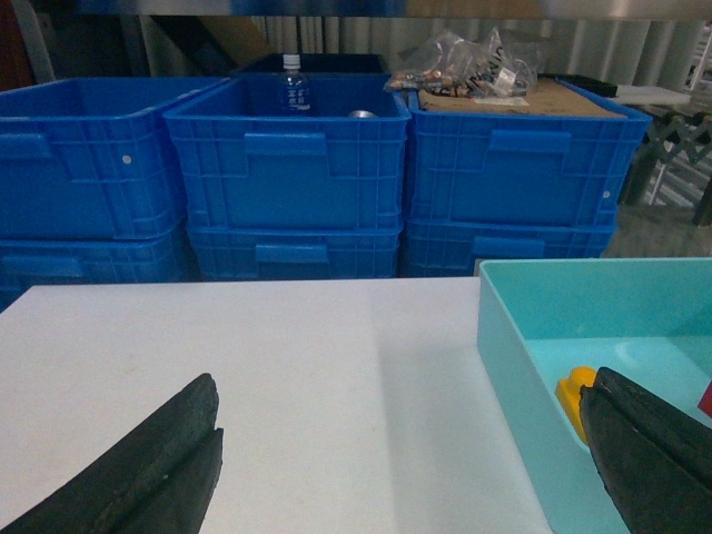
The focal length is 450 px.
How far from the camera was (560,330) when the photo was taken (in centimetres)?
49.9

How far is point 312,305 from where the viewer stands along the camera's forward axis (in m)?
0.565

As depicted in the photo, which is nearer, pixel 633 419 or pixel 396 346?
pixel 633 419

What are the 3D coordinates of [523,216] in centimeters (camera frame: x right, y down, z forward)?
(22.8, -9.0, 66.0)

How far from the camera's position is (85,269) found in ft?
2.017

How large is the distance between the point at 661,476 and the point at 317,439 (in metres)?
0.336

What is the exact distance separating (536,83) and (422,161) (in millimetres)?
402

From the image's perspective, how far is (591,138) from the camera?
0.599 meters

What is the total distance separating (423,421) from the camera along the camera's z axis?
40.4 cm

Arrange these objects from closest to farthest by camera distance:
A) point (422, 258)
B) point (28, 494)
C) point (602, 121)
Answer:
point (28, 494)
point (602, 121)
point (422, 258)

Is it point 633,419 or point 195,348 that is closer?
point 633,419

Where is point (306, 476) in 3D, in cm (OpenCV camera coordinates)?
(-4.8, 15.7, 35.4)

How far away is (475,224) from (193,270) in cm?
43.1

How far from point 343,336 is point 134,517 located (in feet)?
1.450

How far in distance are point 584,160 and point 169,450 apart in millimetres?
658

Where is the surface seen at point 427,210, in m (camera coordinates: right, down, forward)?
(0.088, -0.099, 0.662)

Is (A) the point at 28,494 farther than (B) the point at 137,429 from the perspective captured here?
Yes

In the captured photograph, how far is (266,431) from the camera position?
1.290 ft

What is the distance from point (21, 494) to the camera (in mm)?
341

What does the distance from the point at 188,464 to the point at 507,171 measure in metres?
0.616

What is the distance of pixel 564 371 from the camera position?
1.510ft

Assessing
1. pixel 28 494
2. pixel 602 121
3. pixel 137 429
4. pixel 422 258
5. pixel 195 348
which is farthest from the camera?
pixel 422 258

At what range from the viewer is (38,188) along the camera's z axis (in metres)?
0.563
